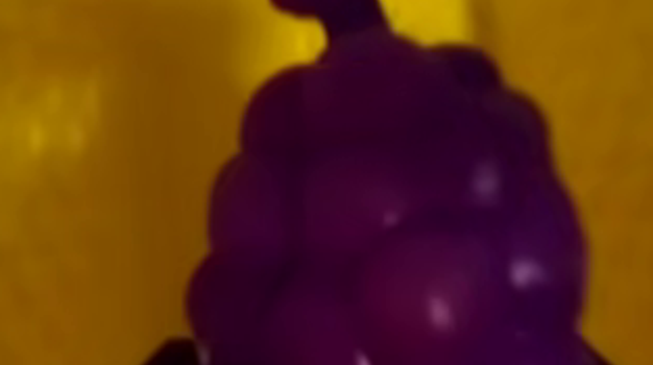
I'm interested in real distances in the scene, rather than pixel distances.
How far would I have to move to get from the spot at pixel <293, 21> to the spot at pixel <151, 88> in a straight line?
0.055 metres
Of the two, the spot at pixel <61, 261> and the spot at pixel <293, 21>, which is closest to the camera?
the spot at pixel <61, 261>
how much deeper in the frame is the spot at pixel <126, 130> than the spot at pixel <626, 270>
0.063 metres
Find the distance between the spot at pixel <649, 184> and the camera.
0.200 metres
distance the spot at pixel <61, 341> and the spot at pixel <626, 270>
0.166 metres
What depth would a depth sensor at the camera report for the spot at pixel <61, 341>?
0.232 metres
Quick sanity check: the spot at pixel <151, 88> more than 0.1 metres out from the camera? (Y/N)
Y
